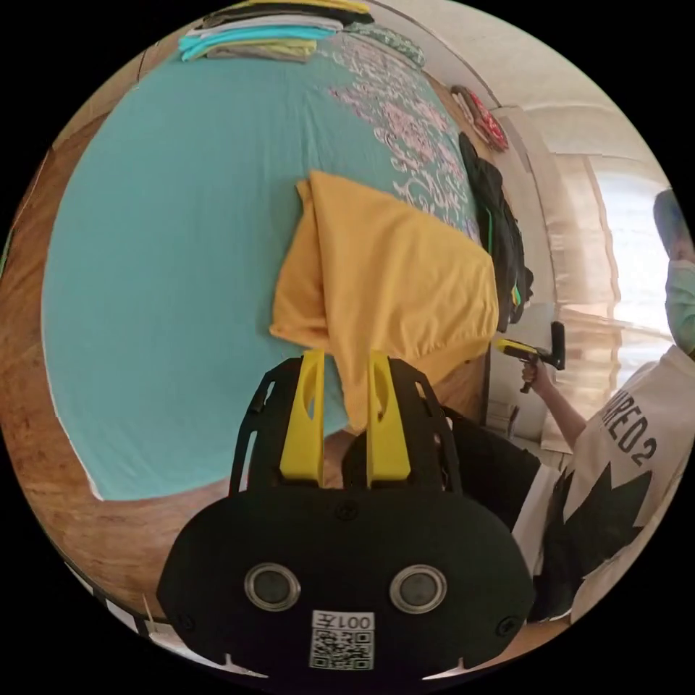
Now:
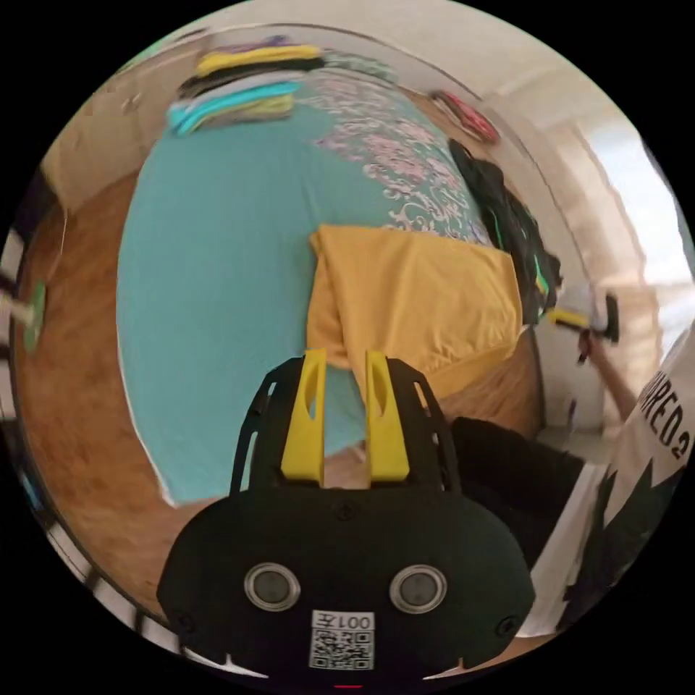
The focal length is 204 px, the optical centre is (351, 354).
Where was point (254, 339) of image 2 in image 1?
[204, 300]
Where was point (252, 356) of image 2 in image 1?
[198, 322]
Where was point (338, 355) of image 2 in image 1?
[315, 331]
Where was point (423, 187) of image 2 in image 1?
[430, 168]
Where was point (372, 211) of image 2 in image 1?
[375, 175]
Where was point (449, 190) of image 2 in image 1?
[453, 179]
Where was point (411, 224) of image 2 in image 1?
[413, 202]
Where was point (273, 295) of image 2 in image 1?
[238, 243]
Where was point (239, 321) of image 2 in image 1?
[187, 272]
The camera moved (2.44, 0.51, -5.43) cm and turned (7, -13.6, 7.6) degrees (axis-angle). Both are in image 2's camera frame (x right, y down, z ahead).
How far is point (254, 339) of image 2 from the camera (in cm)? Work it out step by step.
Same point in image 1: (204, 300)
Lens distortion: too large to triangulate
Estimated depth ≈ 23.2 cm
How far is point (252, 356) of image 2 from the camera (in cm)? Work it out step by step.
Same point in image 1: (198, 322)
Lens distortion: too large to triangulate
Estimated depth ≈ 22.8 cm
